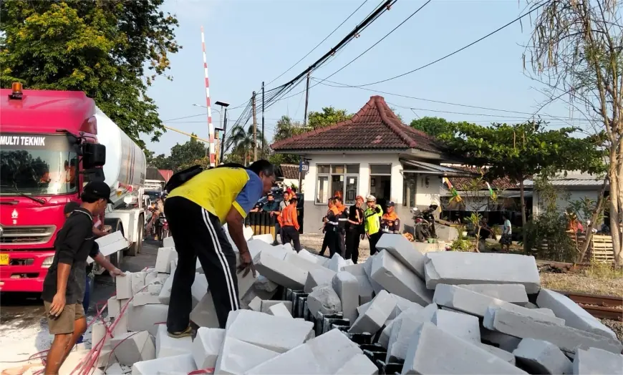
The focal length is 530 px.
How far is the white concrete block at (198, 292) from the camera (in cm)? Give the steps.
Edges: (196, 272), (193, 308)
True size ≈ 33.2 cm
Size in pixels = √((196 - 193)² + (308 - 272)²) = 36 px
Depth = focal length · true size / size in pixels = 530 · 33.2 / 36 = 488.8 cm
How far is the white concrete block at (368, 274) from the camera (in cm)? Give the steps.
Edges: (367, 257), (378, 293)
True size ≈ 35.8 cm
Size in pixels = √((378 - 367)² + (293 - 257)²) = 38 px
Depth = focal length · true size / size in pixels = 530 · 35.8 / 38 = 499.3 cm
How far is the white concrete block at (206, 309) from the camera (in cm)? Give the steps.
Edges: (208, 291), (208, 327)
True size ≈ 30.5 cm
Size in pixels = 327 - 291 = 36 px
Depth = focal length · true size / size in pixels = 530 · 30.5 / 36 = 449.0 cm
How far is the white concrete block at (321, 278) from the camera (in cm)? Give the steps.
Edges: (304, 284), (335, 273)
True size ≈ 31.9 cm
Size in pixels = √((335 - 304)² + (284 - 273)²) = 33 px
Depth = focal length · true size / size in pixels = 530 · 31.9 / 33 = 512.3 cm
